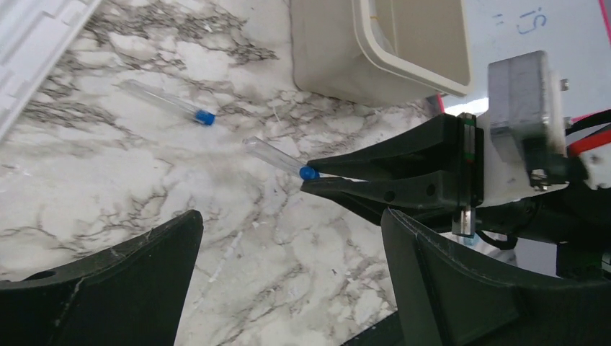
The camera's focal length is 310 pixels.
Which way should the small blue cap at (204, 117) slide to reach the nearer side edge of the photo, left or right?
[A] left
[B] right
A
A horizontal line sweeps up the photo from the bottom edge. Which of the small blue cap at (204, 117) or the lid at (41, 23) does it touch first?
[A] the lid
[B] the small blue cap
B
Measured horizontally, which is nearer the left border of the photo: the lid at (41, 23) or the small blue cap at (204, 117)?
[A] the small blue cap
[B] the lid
B
